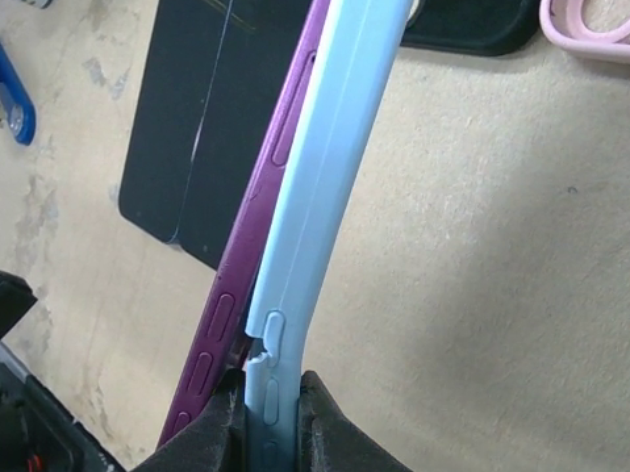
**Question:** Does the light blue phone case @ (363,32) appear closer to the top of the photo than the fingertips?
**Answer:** Yes.

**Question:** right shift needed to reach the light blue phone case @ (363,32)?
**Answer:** yes

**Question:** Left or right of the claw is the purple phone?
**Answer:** I'm going with left.

